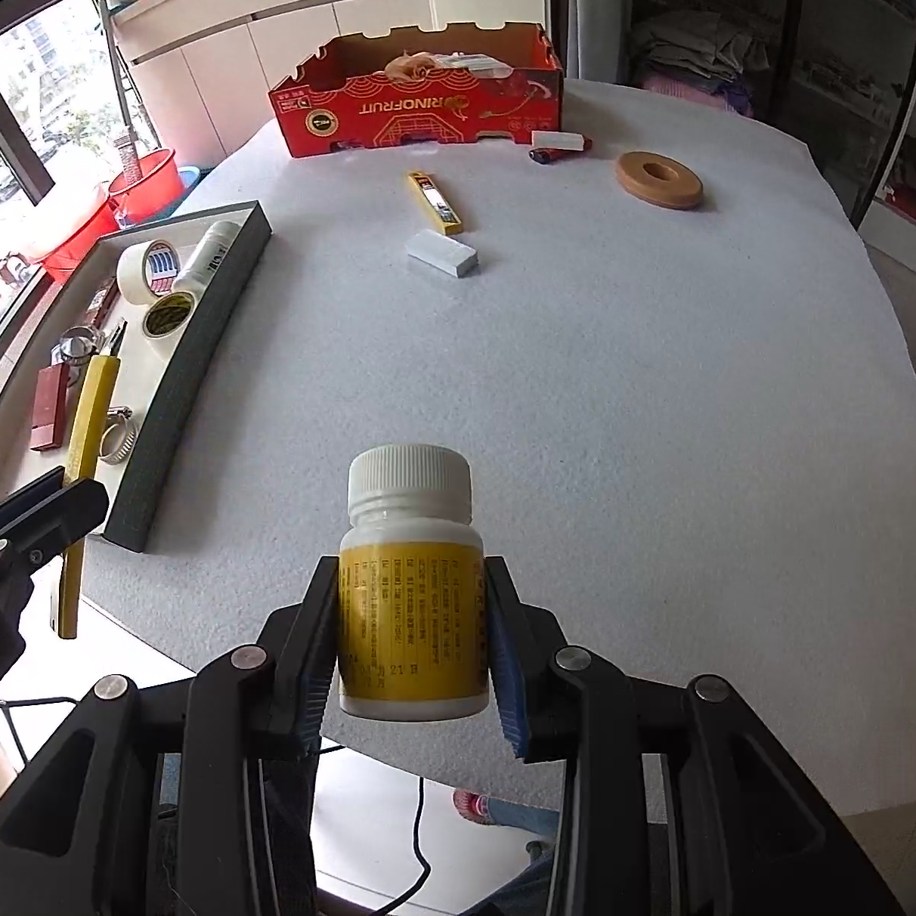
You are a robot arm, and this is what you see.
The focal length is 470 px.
Q1. Could a parallel gripper set to 67 millimeters close around the yellow label near (412, 577)?
A1. Yes.

Q2. Tell me how far into the scene the yellow label near (412, 577) sits, measured from the camera. Reply in plain English.
A2. Relative to the camera, the yellow label near (412, 577) sits at a depth of 93 millimeters.

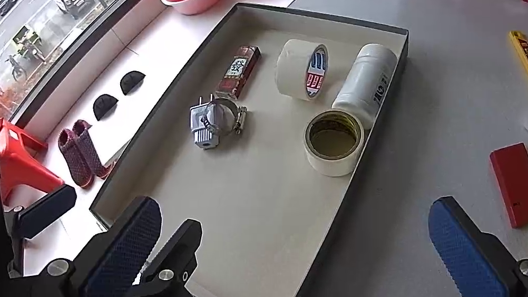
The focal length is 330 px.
Q3. Tell me how far into the scene the grey plug near (202, 128) sits, measured from the camera. Reply in plain English.
A3. Relative to the camera, the grey plug near (202, 128) sits at a depth of 296 millimeters.

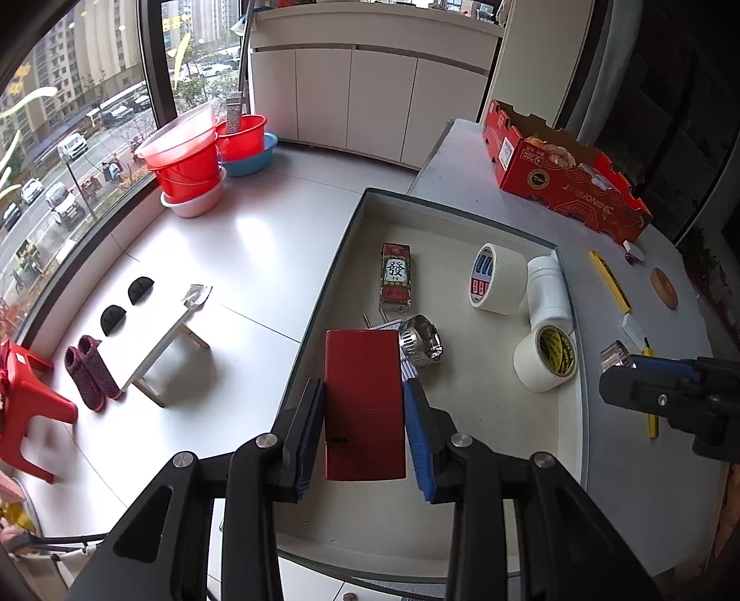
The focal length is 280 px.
Q4. Tell me how far into the scene the grey tray near (480, 416) sits, measured from the camera. Reply in plain English.
A4. Relative to the camera, the grey tray near (480, 416) sits at a depth of 178 millimeters.

